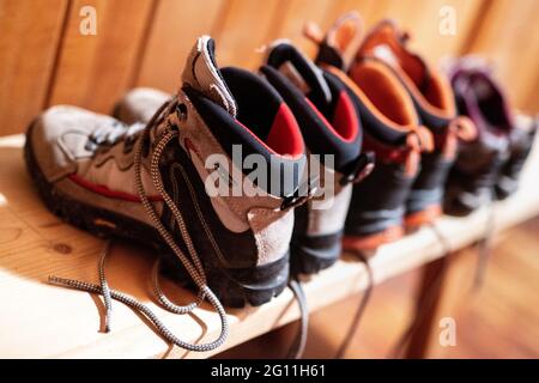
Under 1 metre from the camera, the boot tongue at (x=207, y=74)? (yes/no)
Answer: Yes
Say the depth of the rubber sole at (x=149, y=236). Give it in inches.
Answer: It's about 27.6 inches away.
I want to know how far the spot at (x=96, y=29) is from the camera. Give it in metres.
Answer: Maybe 0.839 metres.
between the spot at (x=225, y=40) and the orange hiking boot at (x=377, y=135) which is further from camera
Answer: The spot at (x=225, y=40) is farther.
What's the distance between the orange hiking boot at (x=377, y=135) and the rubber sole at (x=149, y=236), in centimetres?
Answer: Straight line: 22.4 centimetres.
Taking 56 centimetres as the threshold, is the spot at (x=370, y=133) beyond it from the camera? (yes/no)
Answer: Yes
